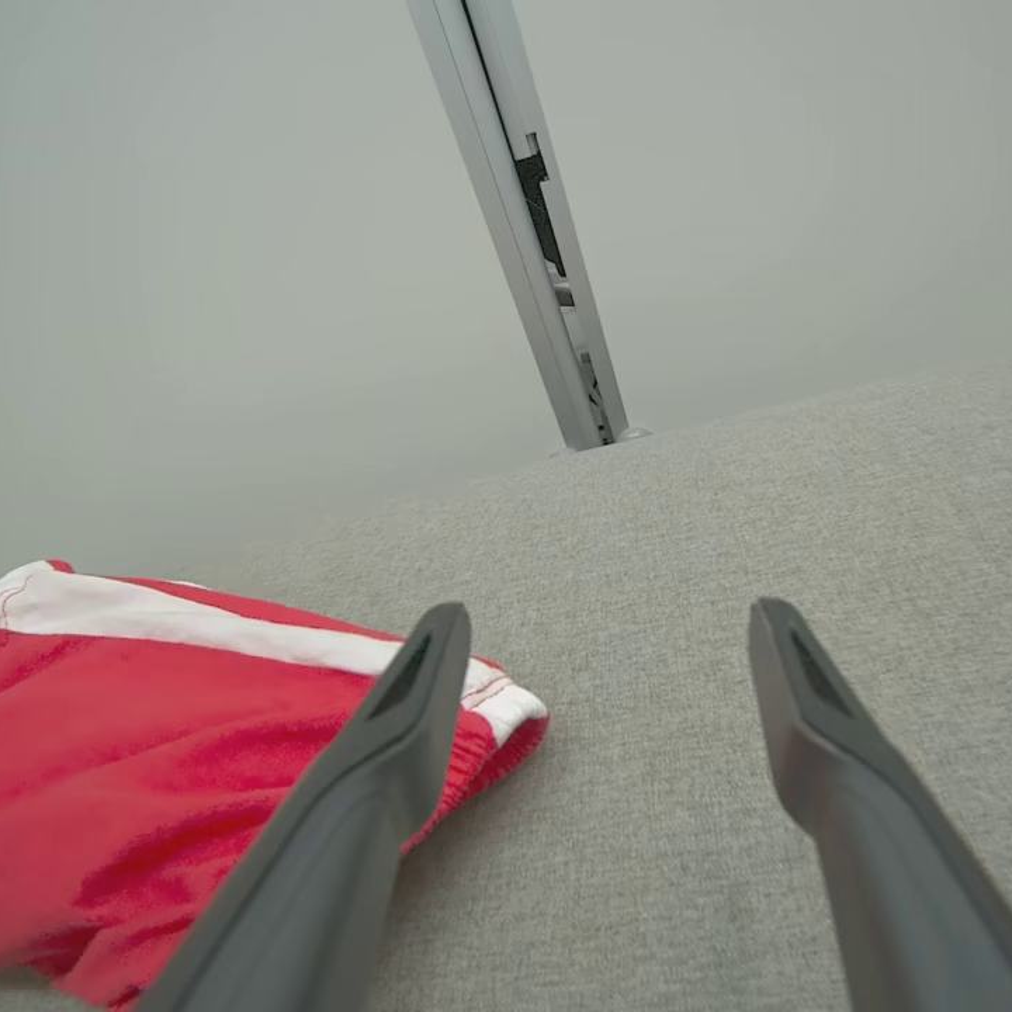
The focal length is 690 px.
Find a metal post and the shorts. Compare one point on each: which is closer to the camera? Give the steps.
Metal post: pixel (529, 241), depth ~ 58.9 cm
Shorts: pixel (96, 759), depth ~ 21.1 cm
Depths: 21.1 < 58.9
Closer to the camera: shorts
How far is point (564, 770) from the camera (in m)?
0.19
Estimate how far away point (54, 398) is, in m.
0.67
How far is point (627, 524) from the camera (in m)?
0.29
